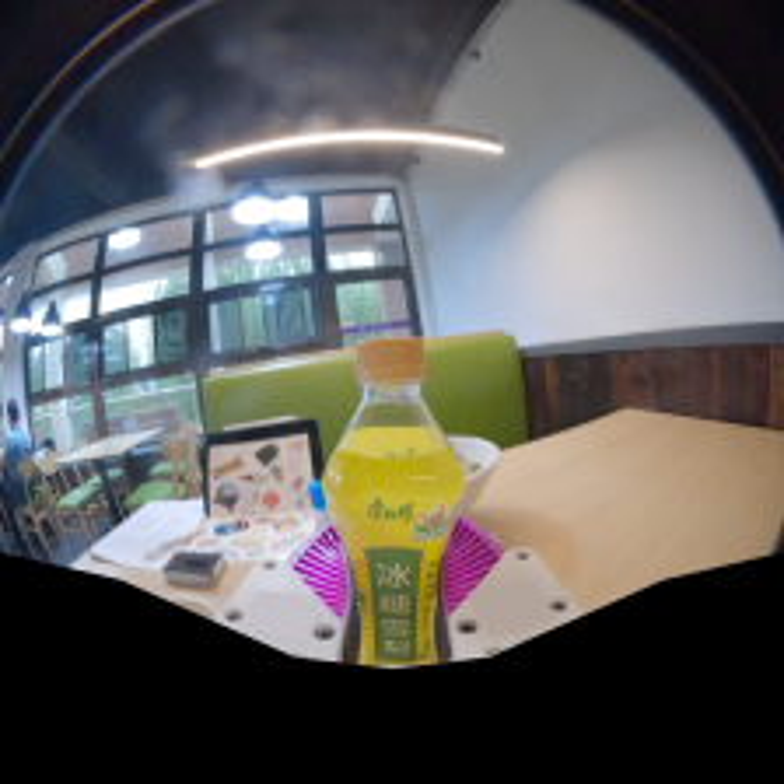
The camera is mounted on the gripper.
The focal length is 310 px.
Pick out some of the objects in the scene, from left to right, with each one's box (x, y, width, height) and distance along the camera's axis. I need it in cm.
- wooden chair: [126, 438, 63, 73]; 149.6 cm
- green bench seat: [150, 462, 36, 18]; 186.1 cm
- wooden chair: [150, 424, 53, 73]; 173.4 cm
- small gray box: [164, 553, 64, 35]; 26.4 cm
- linear ceiling light: [192, 130, 312, 38]; 85.8 cm
- green bench seat: [203, 332, 325, 126]; 126.7 cm
- white bowl: [448, 434, 52, 80]; 40.8 cm

